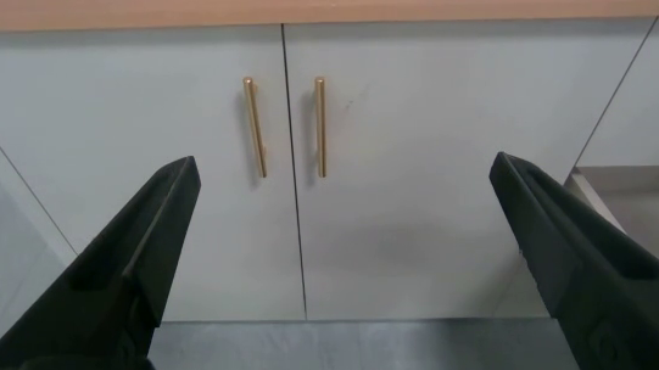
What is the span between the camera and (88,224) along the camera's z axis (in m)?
0.618

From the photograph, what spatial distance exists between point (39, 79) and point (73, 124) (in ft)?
0.212

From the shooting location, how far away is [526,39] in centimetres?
42.5

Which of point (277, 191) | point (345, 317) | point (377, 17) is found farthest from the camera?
point (345, 317)

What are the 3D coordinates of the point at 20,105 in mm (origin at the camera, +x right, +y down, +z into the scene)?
(-372, -96, 458)

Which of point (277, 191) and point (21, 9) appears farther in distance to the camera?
point (277, 191)

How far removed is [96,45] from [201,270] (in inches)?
17.20

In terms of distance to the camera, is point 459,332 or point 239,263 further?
point 459,332

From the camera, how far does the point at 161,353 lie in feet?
3.085

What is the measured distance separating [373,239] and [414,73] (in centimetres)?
31.1

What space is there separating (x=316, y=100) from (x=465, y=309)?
630 millimetres

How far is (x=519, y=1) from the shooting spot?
0.397 metres

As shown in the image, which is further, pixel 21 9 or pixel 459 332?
pixel 459 332

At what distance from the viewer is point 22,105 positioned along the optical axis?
45.8 centimetres

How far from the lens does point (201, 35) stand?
40.4 centimetres

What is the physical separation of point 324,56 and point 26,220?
1.793 ft

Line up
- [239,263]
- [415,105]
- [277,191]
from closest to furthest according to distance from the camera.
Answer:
[415,105], [277,191], [239,263]

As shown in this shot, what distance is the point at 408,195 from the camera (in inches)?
23.47

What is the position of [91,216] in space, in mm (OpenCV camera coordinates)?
(-371, 48, 602)

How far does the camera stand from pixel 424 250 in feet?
2.294

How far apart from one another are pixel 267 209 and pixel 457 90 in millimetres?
319

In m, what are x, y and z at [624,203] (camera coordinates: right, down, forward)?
(0.511, 0.033, 0.695)

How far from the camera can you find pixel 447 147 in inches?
20.96
